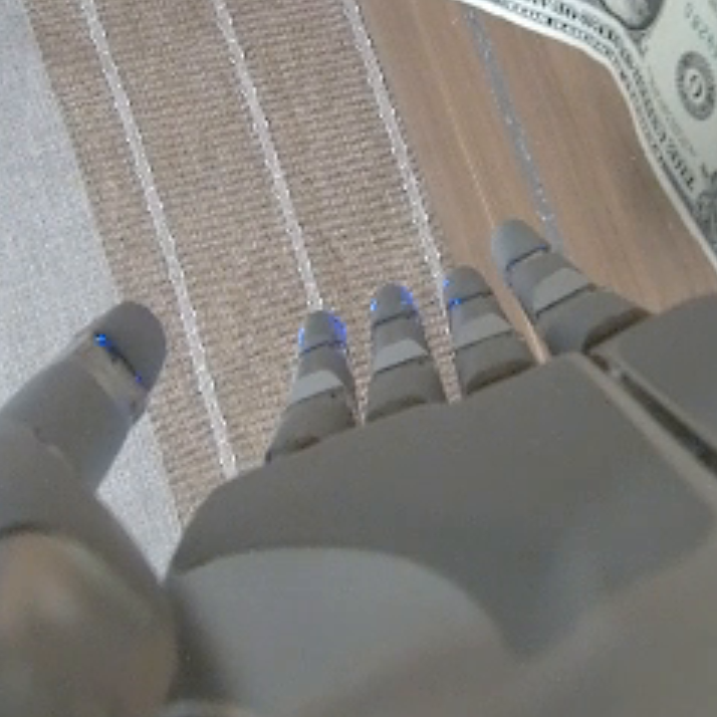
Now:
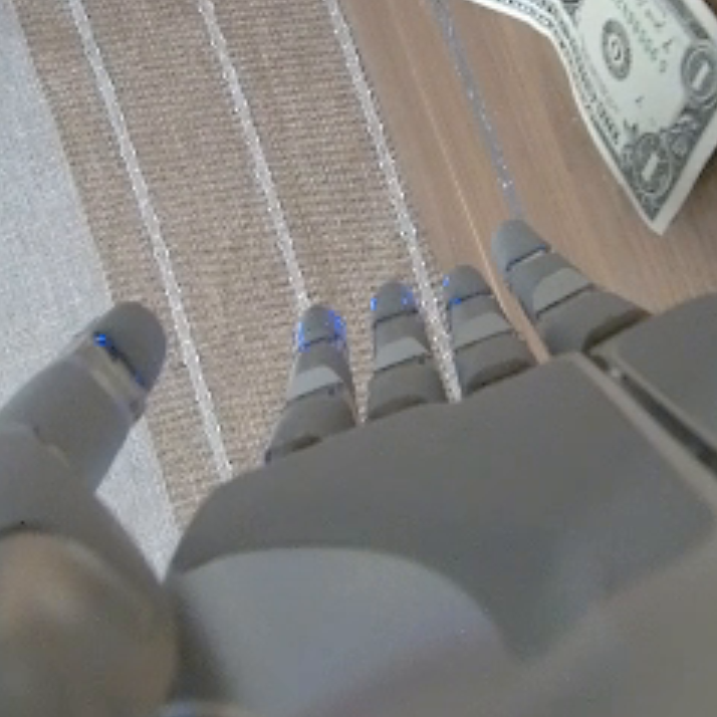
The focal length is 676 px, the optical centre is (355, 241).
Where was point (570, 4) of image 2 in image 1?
[636, 31]
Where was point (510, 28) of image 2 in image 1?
[561, 55]
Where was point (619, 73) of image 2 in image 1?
[698, 112]
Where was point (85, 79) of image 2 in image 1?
[102, 94]
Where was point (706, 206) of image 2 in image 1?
out of view
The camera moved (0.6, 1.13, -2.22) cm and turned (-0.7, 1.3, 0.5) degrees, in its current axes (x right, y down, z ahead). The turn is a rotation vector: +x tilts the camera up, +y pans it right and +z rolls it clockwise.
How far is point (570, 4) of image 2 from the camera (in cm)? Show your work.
Match in image 1: (636, 31)
Lens distortion: small, but non-square pixels can throw off triangulation
Depth ~ 21.0 cm
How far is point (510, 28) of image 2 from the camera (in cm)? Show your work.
Match in image 1: (561, 55)
Lens distortion: small, but non-square pixels can throw off triangulation
Depth ~ 26.1 cm
